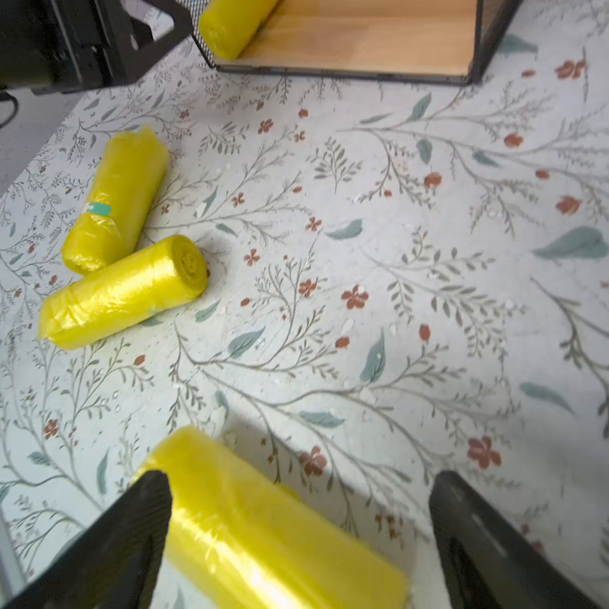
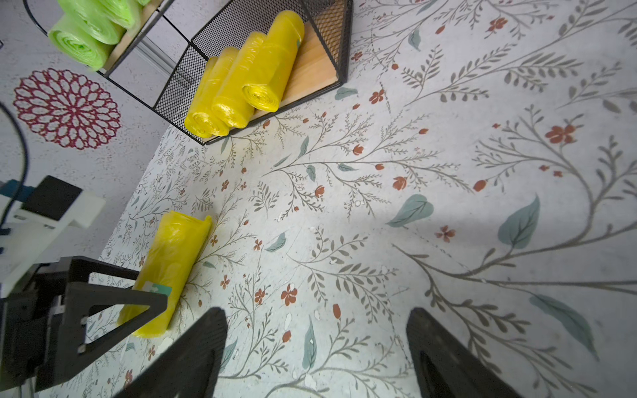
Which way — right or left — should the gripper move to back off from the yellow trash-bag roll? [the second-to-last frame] right
